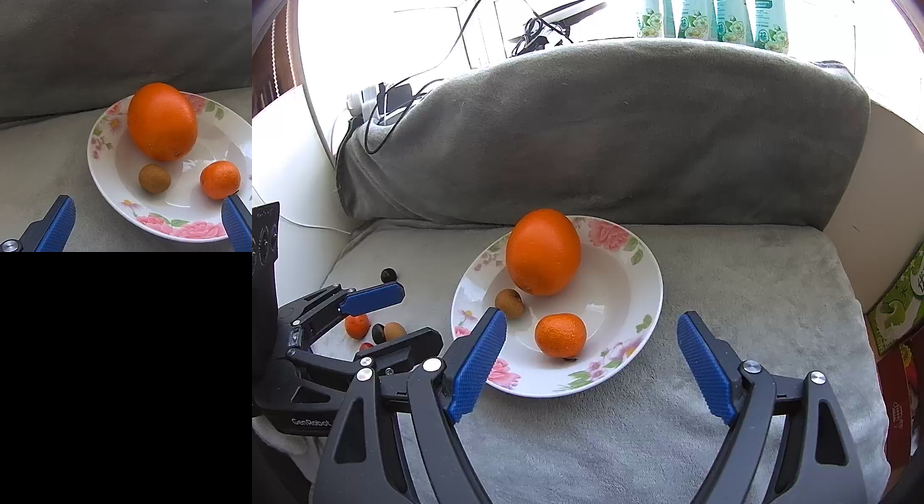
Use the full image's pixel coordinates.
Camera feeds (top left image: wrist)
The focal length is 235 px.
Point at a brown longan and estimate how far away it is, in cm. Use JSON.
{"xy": [154, 178], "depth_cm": 19.0}
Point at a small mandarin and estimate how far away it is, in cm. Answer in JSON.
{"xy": [220, 180], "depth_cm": 18.9}
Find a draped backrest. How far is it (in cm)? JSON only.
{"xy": [77, 35], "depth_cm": 19.9}
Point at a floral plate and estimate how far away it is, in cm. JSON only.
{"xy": [176, 231], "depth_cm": 15.8}
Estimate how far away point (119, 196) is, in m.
0.177
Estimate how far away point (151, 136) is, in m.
0.198
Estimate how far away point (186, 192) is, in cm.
21.1
